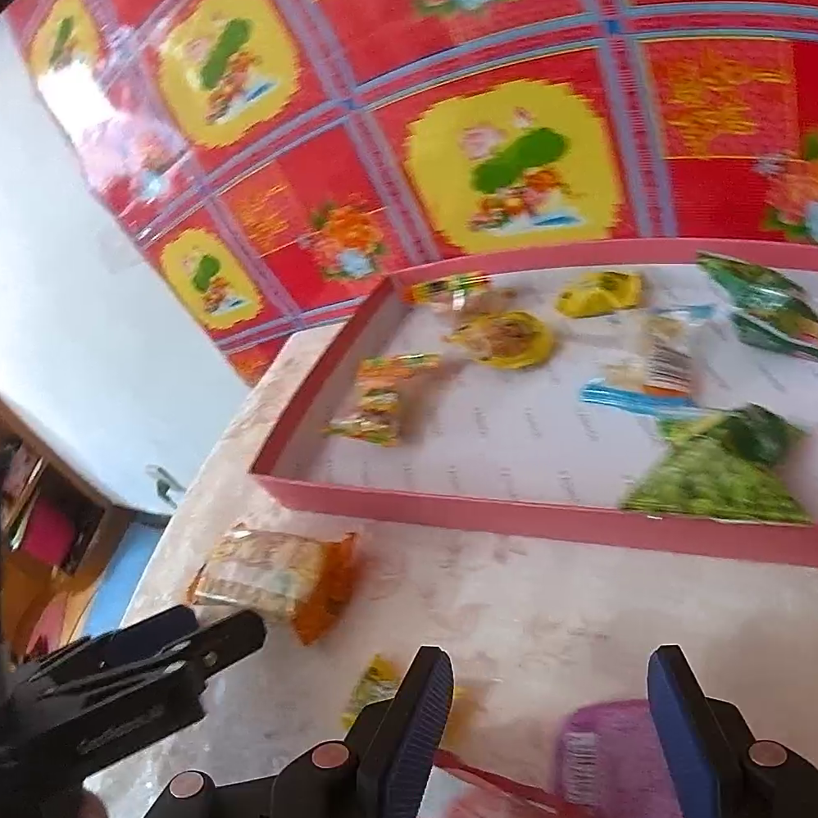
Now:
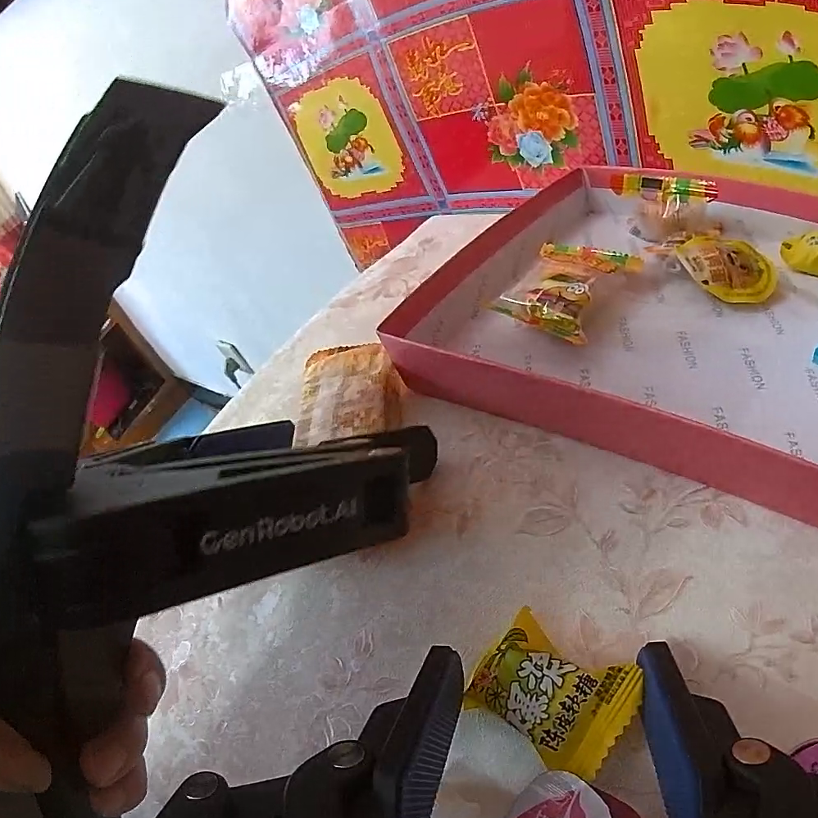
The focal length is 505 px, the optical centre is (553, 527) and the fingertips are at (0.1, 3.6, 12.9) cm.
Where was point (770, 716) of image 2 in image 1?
[552, 695]
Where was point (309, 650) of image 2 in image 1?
[250, 716]
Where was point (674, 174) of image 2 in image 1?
[459, 266]
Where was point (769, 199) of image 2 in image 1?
[545, 258]
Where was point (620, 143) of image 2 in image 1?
[418, 243]
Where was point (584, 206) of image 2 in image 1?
[402, 307]
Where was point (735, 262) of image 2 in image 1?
[511, 333]
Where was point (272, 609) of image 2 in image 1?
[223, 692]
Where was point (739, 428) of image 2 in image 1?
[520, 480]
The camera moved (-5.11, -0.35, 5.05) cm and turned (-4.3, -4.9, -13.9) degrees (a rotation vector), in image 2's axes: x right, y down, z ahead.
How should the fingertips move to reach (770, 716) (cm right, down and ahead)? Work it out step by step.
Match in image 1: (552, 695)
Lens distortion: too large to triangulate
Depth by eye ≈ 11.2 cm
Right of the camera ≈ 5.5 cm
Down from the camera ≈ 4.8 cm
From the fingertips = (right, down, depth) - fingertips = (5.5, 4.8, 11.2) - (0.1, 3.6, 12.9) = (5.4, 1.2, -1.7) cm
Would closing now pinch that exact spot? no
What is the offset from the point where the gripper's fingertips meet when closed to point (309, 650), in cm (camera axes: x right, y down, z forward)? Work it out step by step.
Match in image 1: (250, 716)
Lens distortion: too large to triangulate
Depth by eye ≈ 14.9 cm
Right of the camera ≈ -8.0 cm
Down from the camera ≈ 4.1 cm
From the fingertips = (right, down, depth) - fingertips = (-8.0, 4.1, 14.9) - (0.1, 3.6, 12.9) = (-8.1, 0.5, 2.0) cm
Would closing now pinch that exact spot? no
